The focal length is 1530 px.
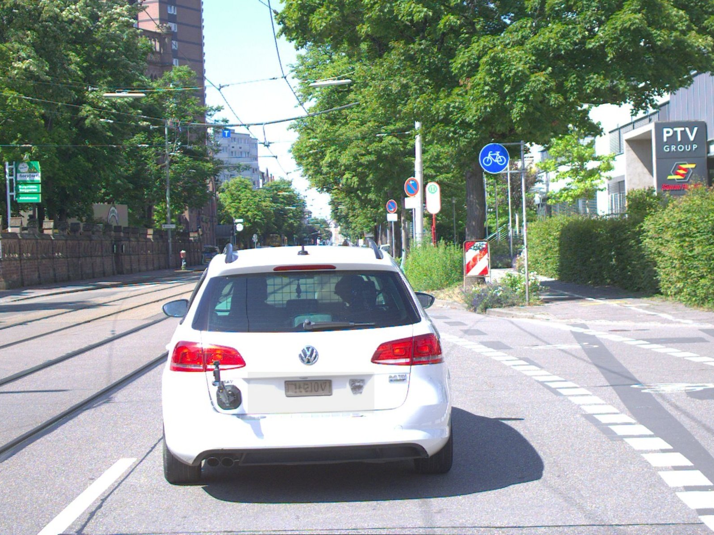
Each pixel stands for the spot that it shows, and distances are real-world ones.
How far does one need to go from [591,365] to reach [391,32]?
1986 centimetres

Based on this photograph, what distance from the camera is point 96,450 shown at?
11247mm

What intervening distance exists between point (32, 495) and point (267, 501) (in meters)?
1.70

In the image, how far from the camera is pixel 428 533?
7.95m

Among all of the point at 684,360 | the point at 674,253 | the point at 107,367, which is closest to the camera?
the point at 684,360

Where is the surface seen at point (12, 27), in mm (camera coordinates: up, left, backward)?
(11044, 15932, -70481)

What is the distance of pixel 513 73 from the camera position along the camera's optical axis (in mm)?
30096

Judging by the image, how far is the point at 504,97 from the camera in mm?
29839

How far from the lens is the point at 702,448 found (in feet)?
34.5

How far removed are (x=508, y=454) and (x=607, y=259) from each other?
30.1 m

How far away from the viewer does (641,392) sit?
14.2 m

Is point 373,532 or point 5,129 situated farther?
point 5,129

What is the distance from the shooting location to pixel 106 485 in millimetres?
9636

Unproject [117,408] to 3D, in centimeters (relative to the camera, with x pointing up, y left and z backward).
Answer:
(-130, 223, -1424)

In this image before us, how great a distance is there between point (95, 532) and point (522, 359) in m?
10.6

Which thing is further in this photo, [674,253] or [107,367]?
[674,253]

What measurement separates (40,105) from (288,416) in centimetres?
5870

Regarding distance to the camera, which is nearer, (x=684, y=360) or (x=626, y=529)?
(x=626, y=529)

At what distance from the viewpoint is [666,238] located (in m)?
31.7

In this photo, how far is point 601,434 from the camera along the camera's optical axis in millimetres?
11410

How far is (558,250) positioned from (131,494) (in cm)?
4086

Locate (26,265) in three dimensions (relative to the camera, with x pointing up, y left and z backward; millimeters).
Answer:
(55, 13328, -61426)

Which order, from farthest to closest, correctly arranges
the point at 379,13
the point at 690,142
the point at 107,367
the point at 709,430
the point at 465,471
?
the point at 690,142 → the point at 379,13 → the point at 107,367 → the point at 709,430 → the point at 465,471
